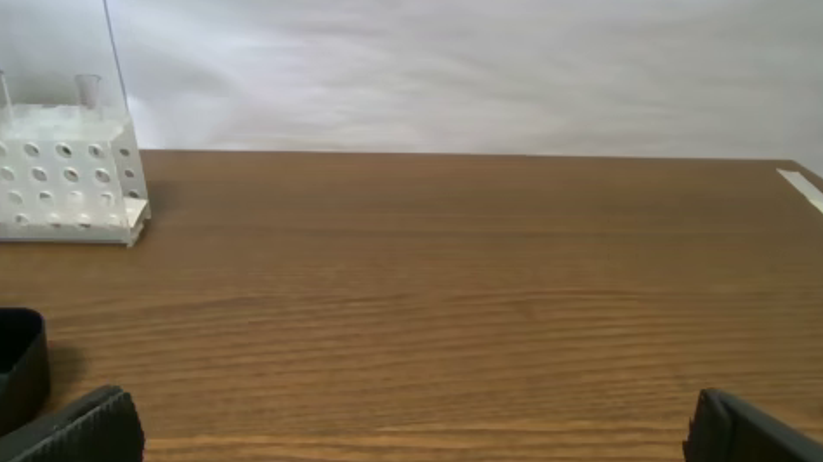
Question: Is the gripper located left or right of the rack at (9,188) in the camera view?
Answer: Right

Question: Moving 23 cm along the pointing direction, do the gripper's fingertips overshoot the rack at (9,188)? Write 1 for yes and 0 for no.
Answer: 0

